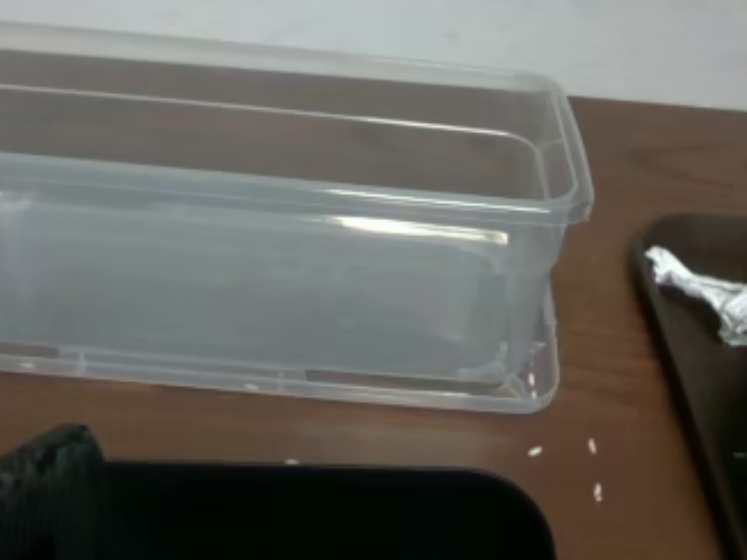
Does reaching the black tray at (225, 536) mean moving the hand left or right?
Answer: left
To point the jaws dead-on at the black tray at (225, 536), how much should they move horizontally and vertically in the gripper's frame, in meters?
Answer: 0.070 meters left / 0.131 meters down
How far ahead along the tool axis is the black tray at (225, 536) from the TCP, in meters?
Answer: about 0.095 meters
